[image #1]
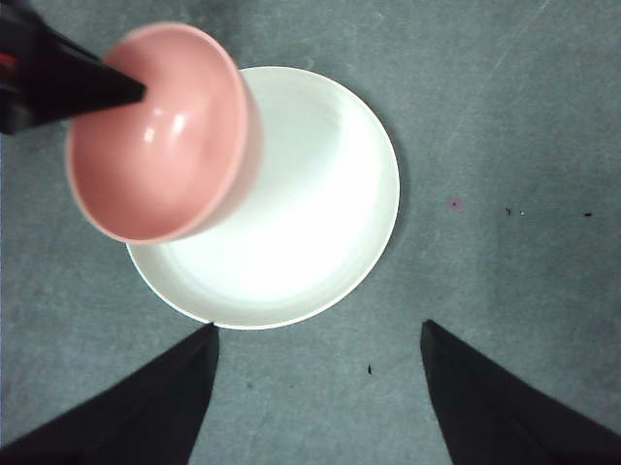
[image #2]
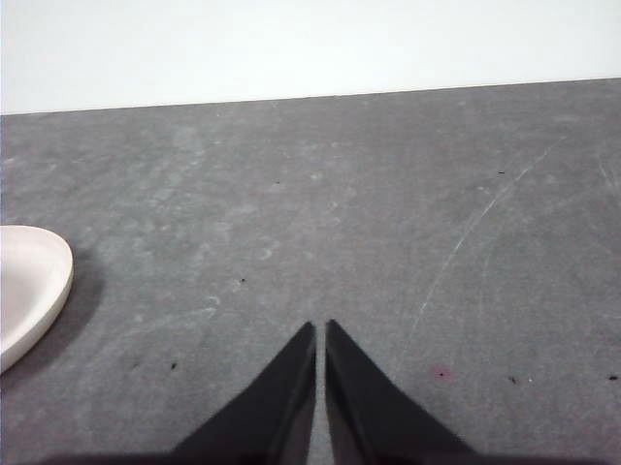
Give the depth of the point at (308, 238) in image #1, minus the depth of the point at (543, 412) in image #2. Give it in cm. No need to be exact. 9 cm
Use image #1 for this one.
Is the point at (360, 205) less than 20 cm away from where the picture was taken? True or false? false
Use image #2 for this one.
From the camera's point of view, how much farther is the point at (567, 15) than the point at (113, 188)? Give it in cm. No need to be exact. approximately 14 cm
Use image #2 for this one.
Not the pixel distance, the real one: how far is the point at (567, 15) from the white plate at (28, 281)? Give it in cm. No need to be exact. approximately 73 cm
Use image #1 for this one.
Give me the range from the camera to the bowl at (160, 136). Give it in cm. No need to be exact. approximately 27 cm
